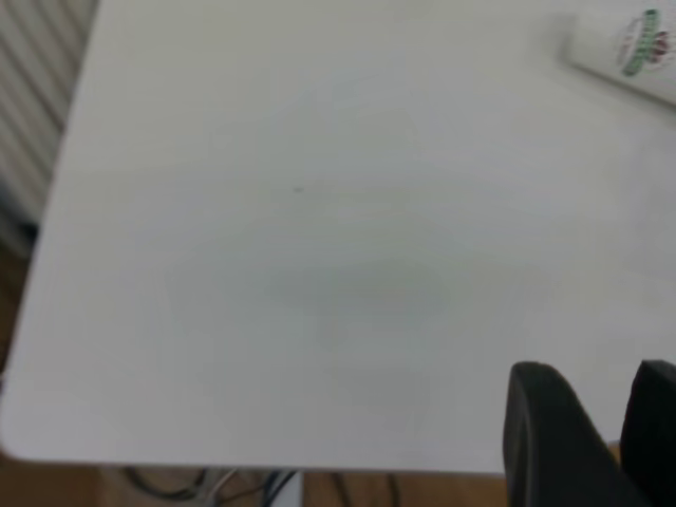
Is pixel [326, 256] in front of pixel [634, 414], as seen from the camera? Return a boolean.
False

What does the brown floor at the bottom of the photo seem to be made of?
Wood or a wood-look material

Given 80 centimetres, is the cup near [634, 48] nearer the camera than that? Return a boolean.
True

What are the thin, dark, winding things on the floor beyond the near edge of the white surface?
Cables

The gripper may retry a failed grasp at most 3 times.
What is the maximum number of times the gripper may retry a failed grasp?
The gripper may retry a failed grasp at most 3 times.

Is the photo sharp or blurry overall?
Blurry

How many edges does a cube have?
A cube has 12 edges.

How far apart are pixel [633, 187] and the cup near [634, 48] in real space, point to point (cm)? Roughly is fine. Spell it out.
Fourteen centimetres.

